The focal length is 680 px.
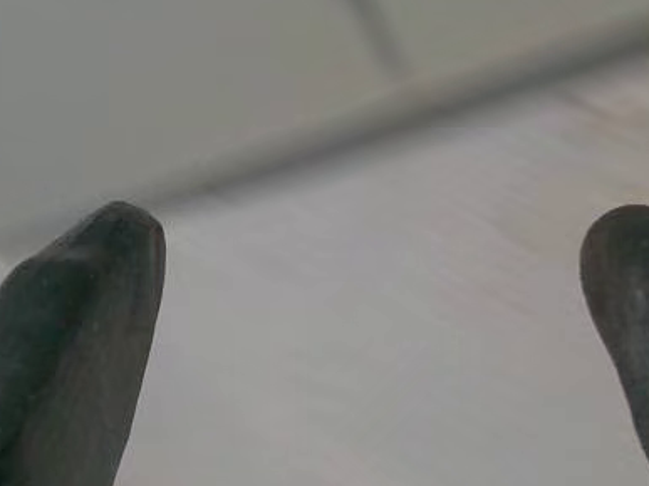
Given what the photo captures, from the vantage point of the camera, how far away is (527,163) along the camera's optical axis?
163mm

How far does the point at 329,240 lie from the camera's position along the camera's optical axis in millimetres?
203

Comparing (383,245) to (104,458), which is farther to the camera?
(383,245)

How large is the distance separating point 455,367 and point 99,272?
156 millimetres

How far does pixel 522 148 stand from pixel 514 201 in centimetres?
1.6

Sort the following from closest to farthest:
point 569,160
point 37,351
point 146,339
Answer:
1. point 37,351
2. point 146,339
3. point 569,160

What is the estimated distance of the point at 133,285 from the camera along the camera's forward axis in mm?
85

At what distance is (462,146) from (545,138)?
0.020m

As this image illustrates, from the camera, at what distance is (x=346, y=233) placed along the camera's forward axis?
19.9 cm

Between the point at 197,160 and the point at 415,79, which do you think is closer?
the point at 415,79

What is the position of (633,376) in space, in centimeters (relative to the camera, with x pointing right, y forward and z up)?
(4.0, 8.9, -1.7)

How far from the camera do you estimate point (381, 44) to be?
158 mm

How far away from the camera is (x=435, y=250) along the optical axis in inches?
7.44

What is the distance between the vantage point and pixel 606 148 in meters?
0.153

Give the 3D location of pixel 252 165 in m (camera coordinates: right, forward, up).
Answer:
(-0.021, 0.197, 0.023)

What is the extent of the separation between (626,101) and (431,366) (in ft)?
0.340

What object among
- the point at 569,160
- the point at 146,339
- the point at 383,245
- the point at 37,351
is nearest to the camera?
the point at 37,351

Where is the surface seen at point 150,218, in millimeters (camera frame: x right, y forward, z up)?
(-25, 97, 4)

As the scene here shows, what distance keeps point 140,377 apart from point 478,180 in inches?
4.18

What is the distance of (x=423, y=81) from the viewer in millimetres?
160

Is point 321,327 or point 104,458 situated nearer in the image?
point 104,458

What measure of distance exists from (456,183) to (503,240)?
0.79 inches

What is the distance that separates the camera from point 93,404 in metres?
0.072
